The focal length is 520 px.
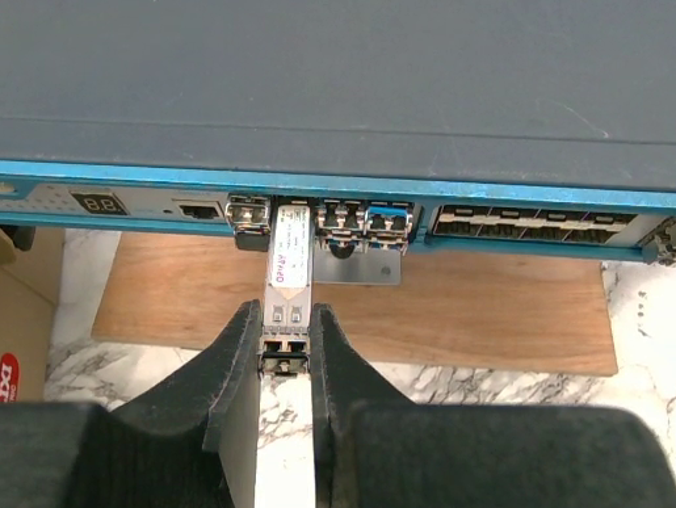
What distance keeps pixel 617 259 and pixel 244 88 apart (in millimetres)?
140

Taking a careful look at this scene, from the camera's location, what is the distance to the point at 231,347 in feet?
0.349

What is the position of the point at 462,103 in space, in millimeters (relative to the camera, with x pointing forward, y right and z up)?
(160, 38, 47)

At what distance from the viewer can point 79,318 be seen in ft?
1.527

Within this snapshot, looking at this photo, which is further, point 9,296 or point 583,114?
point 9,296

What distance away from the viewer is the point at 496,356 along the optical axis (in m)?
0.420

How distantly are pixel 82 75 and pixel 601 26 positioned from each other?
6.84 inches

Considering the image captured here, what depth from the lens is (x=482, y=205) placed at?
152mm

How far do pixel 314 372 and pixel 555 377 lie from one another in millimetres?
381

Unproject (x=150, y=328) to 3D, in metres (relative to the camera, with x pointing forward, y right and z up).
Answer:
(0.445, -0.166, -0.066)

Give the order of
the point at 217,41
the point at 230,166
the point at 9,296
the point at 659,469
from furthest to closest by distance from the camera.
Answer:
the point at 9,296 > the point at 217,41 > the point at 230,166 > the point at 659,469

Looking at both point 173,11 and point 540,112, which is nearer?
point 540,112

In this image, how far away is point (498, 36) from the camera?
0.559 feet

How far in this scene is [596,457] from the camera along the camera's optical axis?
3.3 centimetres

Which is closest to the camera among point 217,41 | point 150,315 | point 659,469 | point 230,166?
point 659,469

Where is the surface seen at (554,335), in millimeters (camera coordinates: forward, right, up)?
(425, 175, -66)

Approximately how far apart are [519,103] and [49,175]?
0.480 feet

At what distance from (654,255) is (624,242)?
0.011 metres

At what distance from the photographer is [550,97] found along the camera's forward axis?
160 mm

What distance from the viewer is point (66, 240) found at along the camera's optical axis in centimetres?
50.5

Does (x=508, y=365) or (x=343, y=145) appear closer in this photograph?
(x=343, y=145)

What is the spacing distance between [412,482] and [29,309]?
0.472m

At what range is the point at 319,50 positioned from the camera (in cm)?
17.0
